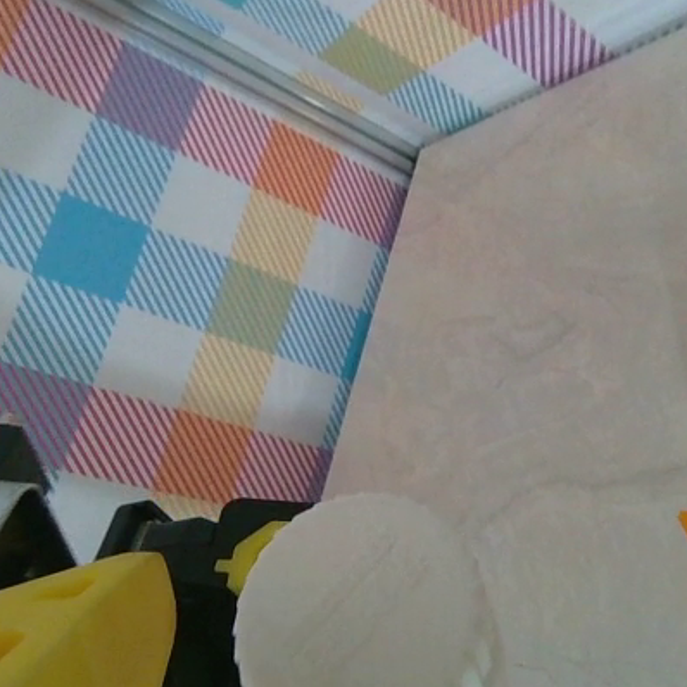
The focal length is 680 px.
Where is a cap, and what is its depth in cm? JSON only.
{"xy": [363, 606], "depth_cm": 10.8}
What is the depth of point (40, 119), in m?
0.667
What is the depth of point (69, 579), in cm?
8.2
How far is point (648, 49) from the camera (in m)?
0.541
